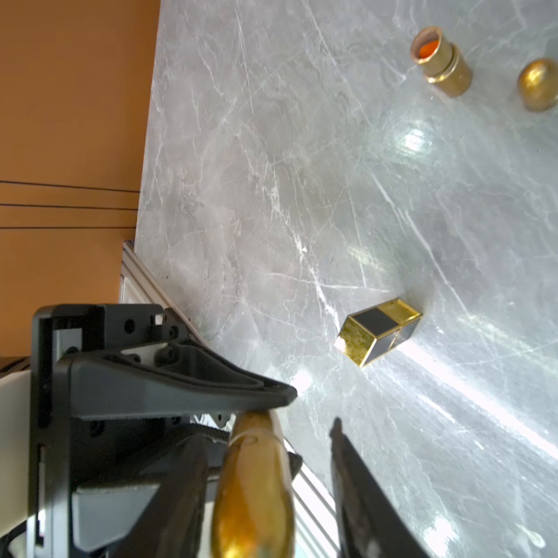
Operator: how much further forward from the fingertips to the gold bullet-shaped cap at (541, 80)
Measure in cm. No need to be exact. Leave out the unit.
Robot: 11
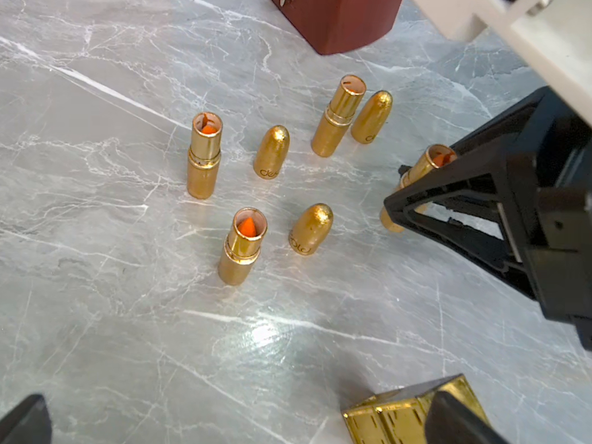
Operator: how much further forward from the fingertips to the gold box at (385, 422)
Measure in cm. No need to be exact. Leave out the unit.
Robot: 4
